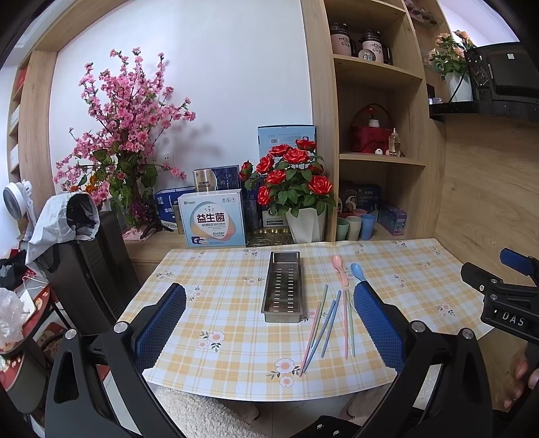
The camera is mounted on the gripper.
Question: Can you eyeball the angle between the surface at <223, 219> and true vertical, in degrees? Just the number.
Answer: 0

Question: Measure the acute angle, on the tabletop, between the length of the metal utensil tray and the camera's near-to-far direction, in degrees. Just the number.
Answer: 6

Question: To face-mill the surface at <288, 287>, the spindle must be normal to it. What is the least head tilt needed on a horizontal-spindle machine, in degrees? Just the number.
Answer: 85

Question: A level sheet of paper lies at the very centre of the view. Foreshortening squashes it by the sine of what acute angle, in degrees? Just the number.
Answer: 21

